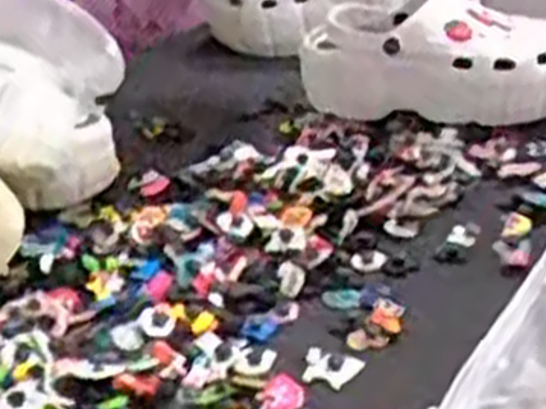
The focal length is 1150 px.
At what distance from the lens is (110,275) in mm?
822

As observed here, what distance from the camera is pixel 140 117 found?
3.495 ft

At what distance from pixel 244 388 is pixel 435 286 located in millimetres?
174

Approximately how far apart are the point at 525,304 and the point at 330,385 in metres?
0.129

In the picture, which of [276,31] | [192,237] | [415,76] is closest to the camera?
[192,237]

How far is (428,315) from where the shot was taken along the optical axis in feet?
2.515

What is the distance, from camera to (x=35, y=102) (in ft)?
2.823

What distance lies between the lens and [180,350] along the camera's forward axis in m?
0.735

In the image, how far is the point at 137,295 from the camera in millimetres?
799

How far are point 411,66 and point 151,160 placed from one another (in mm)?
243

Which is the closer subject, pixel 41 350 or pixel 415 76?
pixel 41 350

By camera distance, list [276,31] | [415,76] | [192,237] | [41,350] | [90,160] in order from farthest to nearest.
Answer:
[276,31] > [415,76] > [90,160] > [192,237] > [41,350]

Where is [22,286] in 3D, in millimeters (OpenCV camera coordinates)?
(-172, 57, 810)

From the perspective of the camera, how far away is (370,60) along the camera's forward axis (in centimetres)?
103.0

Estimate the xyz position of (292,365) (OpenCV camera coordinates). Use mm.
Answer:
(13, 102, 730)

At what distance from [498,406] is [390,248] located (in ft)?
0.890

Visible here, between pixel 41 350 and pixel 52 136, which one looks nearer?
pixel 41 350

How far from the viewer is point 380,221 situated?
882 mm

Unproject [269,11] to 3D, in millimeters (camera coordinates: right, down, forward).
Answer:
(-3, -201, 1205)

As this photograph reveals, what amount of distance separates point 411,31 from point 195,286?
1.107ft

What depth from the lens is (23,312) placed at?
30.96 inches

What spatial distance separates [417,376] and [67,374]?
0.711 feet

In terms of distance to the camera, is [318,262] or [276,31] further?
[276,31]
